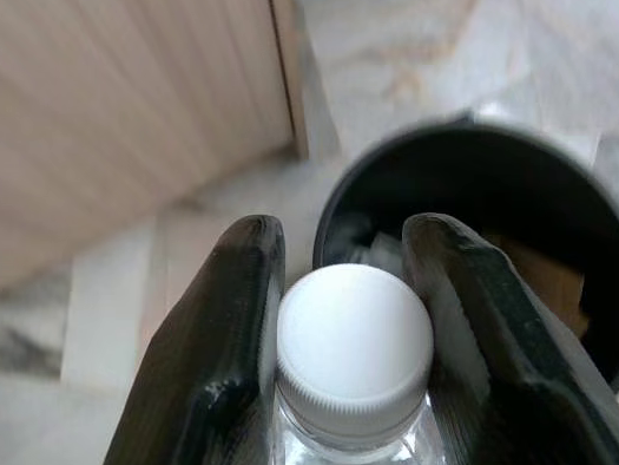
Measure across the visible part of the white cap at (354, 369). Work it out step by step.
True size: about 2.9 cm
Endpoints: (354, 264), (354, 440)
Size in pixels = 440 - 264 = 176 px
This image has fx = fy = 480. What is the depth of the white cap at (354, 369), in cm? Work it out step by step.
Distance from the camera = focal length * true size / size in pixels = 480 * 2.9 / 176 = 7.9 cm
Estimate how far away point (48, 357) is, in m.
0.676
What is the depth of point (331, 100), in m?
0.784
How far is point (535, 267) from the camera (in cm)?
48.3
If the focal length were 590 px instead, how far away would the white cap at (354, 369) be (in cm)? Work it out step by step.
Distance from the camera = focal length * true size / size in pixels = 590 * 2.9 / 176 = 9.7 cm
